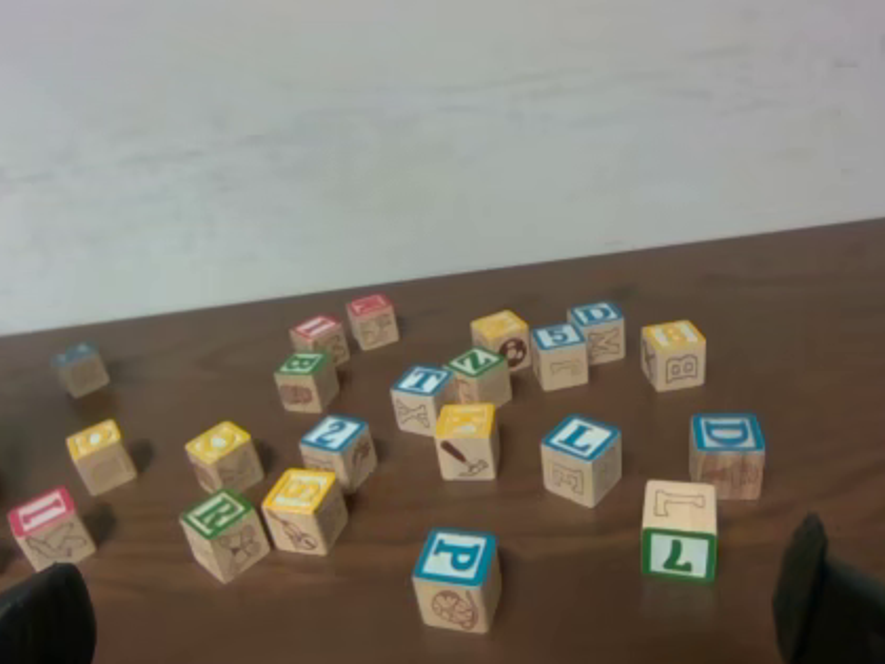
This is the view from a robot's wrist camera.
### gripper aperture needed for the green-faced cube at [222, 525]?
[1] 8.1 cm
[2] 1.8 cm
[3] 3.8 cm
3

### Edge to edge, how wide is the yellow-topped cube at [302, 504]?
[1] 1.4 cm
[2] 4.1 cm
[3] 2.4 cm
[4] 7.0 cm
2

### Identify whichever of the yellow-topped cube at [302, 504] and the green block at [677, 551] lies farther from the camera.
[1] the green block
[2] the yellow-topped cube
2

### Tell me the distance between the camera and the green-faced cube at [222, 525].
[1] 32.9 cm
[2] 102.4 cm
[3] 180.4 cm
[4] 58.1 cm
1

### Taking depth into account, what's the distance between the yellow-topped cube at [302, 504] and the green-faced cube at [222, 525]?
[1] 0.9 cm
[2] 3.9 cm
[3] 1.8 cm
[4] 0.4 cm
2

